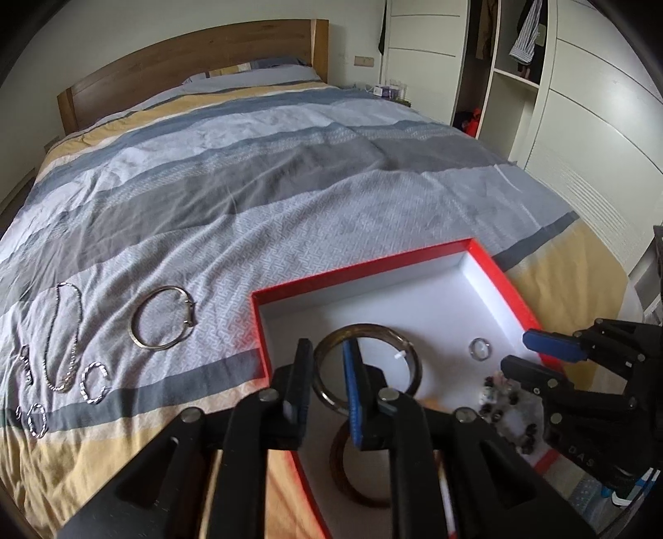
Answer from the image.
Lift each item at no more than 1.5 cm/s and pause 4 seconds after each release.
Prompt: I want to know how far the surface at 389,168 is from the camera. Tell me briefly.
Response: Maybe 34.5 cm.

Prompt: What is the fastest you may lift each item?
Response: I may lift each item at no more than 1.5 cm/s.

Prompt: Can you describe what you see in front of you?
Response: I see a bed with a wooden headboard and a striped cover in grey, white and yellow, with white wardrobes behind it. An open white box with a red rim holds rings or bangles and a beaded piece, and more jewellery lies on the cover to its left. Black gripper parts with some blue on them reach in from the bottom and right.

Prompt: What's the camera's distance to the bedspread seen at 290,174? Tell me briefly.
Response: Maybe 33.4 cm.

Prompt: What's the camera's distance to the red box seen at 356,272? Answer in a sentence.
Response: It's 19.0 cm away.

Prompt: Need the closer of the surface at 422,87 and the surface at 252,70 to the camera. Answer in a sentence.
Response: The surface at 252,70 is nearer the lens.

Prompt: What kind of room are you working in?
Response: A bedroom.

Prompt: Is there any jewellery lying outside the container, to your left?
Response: Yes, several pieces of jewellery are lying there.

